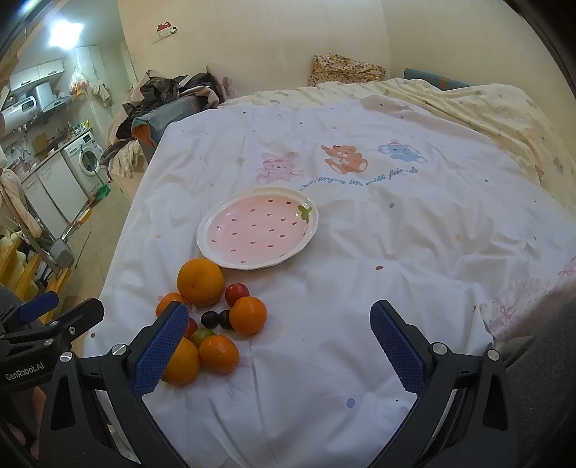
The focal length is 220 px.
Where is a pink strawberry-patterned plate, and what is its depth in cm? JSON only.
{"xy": [309, 230], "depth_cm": 32.7}
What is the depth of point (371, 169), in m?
0.438
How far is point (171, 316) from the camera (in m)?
0.092
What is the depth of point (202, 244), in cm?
32.7
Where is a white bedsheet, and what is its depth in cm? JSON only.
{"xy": [396, 230], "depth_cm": 30.9}
